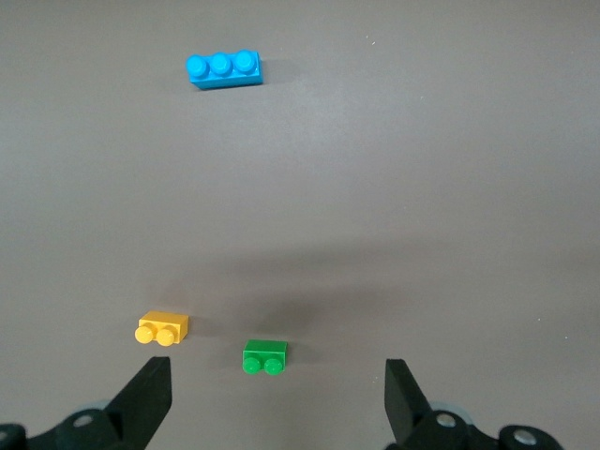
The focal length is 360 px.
length of the yellow block (centimetres)	7.3
width (the green brick) (centimetres)	6.5
camera range to the yellow block (centimetres)	53.2
